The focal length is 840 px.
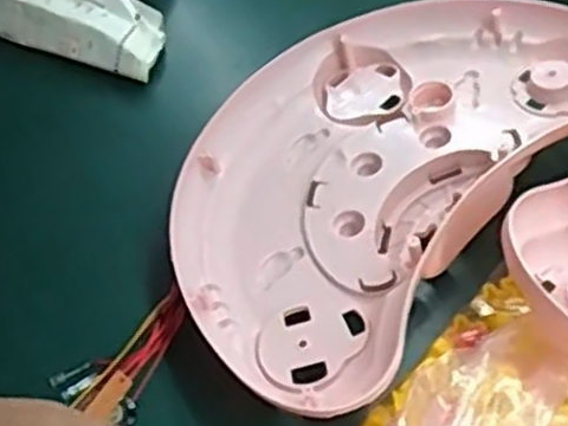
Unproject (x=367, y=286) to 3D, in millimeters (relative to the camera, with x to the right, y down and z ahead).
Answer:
(50, 43, 525)

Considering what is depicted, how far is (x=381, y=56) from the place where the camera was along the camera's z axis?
64.3cm

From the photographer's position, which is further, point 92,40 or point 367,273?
point 92,40

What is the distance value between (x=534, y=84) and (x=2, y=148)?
40.0 centimetres

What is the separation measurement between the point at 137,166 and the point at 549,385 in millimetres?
342

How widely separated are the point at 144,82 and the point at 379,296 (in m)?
0.26

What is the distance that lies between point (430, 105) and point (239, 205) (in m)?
0.15

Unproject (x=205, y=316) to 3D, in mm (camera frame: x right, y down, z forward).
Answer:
(-48, 61, 514)

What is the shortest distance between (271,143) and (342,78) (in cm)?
8.5

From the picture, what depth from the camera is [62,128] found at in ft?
2.11

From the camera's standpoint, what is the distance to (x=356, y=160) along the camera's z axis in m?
0.59

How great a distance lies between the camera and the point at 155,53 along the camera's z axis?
0.65 meters

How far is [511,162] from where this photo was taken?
1.752 feet

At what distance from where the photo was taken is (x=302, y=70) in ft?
2.08

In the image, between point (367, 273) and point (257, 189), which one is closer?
point (367, 273)

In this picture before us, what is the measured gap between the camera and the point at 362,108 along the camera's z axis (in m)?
0.63

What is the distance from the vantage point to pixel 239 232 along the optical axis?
574mm

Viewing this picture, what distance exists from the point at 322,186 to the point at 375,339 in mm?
126

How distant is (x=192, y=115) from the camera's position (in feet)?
2.16

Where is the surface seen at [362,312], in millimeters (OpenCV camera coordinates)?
(46, 58, 518)
